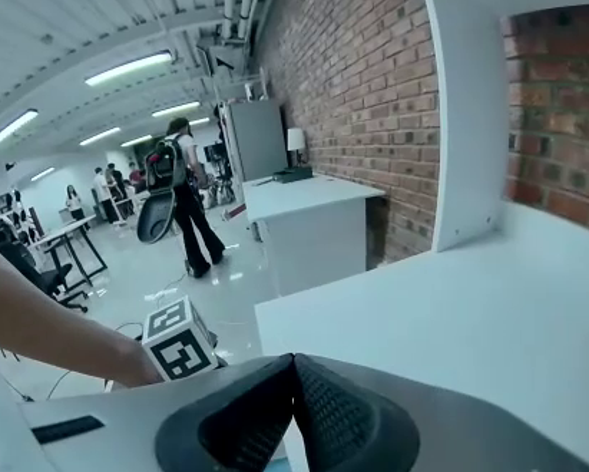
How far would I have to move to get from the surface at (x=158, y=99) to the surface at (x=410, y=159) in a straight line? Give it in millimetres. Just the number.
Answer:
4681
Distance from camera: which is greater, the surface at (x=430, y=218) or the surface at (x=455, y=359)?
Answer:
surface at (x=430, y=218)
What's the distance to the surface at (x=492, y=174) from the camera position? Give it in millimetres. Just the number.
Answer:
371
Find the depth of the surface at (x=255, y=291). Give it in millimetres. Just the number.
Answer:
1646
